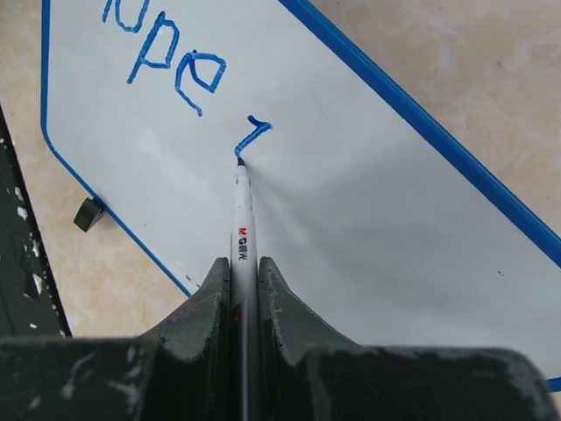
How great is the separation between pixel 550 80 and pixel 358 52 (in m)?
0.261

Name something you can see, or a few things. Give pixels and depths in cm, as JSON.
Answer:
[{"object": "slim white marker", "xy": [241, 210], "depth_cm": 15.2}]

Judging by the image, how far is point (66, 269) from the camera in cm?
30.6

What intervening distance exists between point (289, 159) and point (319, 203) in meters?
0.024

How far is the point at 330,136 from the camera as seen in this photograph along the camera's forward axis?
0.152 metres

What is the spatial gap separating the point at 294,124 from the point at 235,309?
9.0 cm

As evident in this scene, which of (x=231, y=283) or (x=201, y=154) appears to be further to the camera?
(x=201, y=154)

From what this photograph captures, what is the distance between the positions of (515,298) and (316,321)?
104 mm

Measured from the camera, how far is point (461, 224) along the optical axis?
14.4 centimetres

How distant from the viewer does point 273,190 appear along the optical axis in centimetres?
18.3

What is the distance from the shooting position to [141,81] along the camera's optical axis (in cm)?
18.9

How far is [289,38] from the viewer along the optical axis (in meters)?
0.138

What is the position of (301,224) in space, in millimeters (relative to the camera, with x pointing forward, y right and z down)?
(186, 10, 7)

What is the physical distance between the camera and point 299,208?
181 millimetres

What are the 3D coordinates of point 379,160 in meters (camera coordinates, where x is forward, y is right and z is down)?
(0.146, 0.038, -0.019)

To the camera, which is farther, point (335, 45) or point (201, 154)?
point (201, 154)

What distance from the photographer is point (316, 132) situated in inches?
6.05

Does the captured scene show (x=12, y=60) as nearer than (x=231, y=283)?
No
